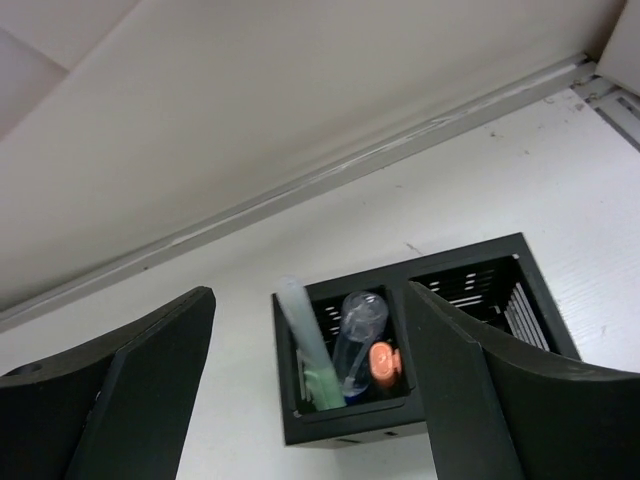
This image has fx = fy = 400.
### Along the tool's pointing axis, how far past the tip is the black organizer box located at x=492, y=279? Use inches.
approx. 3.5 inches

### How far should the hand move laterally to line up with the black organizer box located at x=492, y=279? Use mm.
135 millimetres to the right

